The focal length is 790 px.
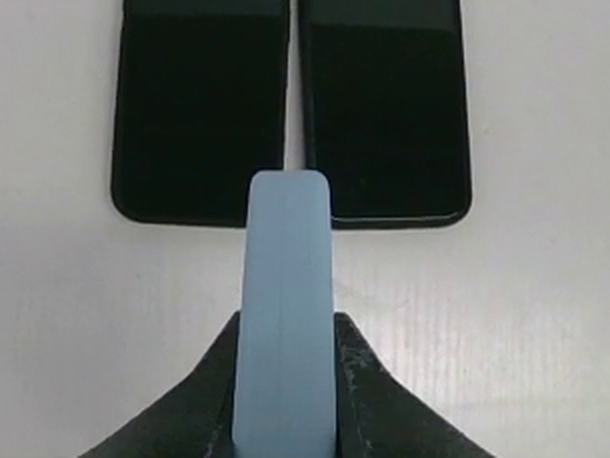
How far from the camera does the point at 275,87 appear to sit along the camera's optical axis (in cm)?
35.6

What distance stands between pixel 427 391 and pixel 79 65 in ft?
0.710

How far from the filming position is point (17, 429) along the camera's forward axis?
0.334 metres

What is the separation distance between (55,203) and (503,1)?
0.766 ft

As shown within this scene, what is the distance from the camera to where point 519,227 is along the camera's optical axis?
0.371m

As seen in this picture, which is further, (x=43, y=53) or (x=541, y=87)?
(x=541, y=87)

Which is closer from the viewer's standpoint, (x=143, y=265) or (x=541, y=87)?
(x=143, y=265)

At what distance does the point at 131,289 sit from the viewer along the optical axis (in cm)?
34.7

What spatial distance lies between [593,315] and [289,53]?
0.617ft

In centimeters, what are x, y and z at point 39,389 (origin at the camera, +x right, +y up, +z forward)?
(-11.5, -6.9, 33.7)

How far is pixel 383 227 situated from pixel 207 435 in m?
0.276

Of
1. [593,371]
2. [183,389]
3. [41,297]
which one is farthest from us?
[593,371]

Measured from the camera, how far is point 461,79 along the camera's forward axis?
36.6 cm

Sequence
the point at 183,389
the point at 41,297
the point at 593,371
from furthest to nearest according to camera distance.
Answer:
1. the point at 593,371
2. the point at 41,297
3. the point at 183,389

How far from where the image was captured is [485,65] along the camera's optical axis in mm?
379

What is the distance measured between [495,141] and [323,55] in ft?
0.301

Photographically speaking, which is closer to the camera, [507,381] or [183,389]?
[183,389]

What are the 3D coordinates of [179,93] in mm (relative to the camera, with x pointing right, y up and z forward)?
(-56, 60, 350)

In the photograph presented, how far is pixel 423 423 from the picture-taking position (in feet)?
0.298

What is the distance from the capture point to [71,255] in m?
0.346

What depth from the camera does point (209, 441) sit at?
85 mm

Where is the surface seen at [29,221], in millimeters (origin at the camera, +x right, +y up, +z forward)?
(-122, 3, 345)

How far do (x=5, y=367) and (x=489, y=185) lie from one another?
9.19 inches
